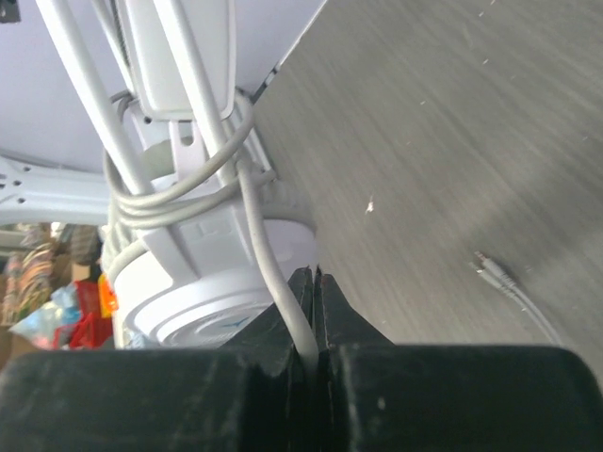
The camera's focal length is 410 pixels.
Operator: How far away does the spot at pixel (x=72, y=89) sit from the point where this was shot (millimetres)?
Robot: 665 mm
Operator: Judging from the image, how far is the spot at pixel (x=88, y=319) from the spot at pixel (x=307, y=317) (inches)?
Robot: 125.8 in
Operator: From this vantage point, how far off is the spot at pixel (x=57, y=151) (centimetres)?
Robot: 73.5 cm
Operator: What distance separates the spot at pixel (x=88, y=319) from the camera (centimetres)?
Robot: 286.7 cm
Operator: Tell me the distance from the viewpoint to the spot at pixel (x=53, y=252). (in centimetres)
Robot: 328.3 cm
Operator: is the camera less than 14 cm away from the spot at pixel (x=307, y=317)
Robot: Yes
